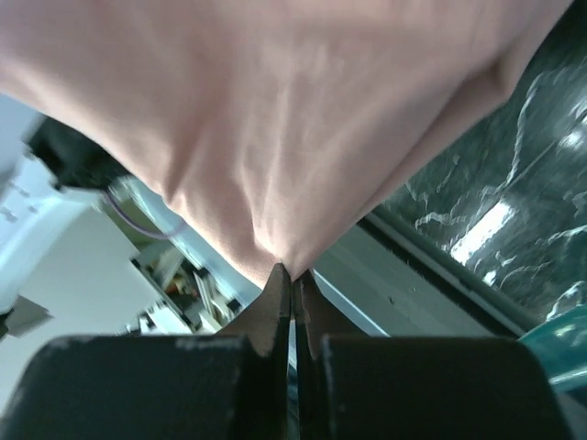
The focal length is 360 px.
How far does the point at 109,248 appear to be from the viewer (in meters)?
2.249

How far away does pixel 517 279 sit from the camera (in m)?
0.233

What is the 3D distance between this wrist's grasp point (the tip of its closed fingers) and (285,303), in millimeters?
47

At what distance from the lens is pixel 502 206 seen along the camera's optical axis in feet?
0.692

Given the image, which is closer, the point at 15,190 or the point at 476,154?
the point at 476,154

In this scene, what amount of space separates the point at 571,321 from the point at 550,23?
4.66 inches

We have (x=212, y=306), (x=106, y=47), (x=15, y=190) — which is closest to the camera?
(x=106, y=47)

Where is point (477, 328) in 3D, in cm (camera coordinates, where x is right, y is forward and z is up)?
(14.5, 28.8, -8.4)

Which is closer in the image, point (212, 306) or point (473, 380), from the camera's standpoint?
point (473, 380)

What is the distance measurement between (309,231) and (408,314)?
0.244 metres

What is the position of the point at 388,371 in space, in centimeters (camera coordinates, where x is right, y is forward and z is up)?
(0.8, 3.2, -1.3)

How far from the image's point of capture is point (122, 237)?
233.1 centimetres

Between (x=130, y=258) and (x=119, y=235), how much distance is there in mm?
171

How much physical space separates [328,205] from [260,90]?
0.072m

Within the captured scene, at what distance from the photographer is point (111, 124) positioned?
181mm

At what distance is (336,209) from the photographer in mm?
142

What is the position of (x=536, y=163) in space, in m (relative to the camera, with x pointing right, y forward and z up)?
(0.123, 0.183, 0.031)

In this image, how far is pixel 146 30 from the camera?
178 millimetres

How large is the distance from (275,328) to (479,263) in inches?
8.42

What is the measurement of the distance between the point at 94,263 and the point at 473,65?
2418 mm

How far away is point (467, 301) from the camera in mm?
283

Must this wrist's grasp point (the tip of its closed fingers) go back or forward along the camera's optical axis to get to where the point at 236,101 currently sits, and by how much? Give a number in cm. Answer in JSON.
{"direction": "forward", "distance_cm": 2.9}

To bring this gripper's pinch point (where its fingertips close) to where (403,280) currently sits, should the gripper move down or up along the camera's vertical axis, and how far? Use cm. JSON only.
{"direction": "down", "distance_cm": 3.2}

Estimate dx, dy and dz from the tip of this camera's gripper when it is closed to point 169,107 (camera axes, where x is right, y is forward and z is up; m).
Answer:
(-0.063, 0.032, 0.078)

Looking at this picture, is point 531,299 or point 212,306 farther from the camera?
point 212,306

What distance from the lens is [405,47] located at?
0.148 metres

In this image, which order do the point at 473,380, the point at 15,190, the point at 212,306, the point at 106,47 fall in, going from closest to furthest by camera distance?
the point at 473,380, the point at 106,47, the point at 15,190, the point at 212,306
